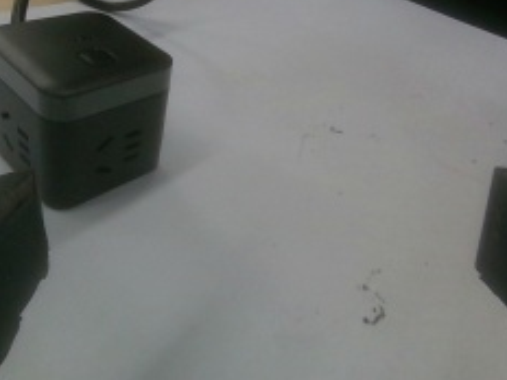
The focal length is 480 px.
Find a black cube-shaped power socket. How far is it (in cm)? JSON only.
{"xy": [77, 75], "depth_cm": 17.3}
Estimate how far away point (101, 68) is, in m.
0.180
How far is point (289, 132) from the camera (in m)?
0.277
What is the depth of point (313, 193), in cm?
23.7
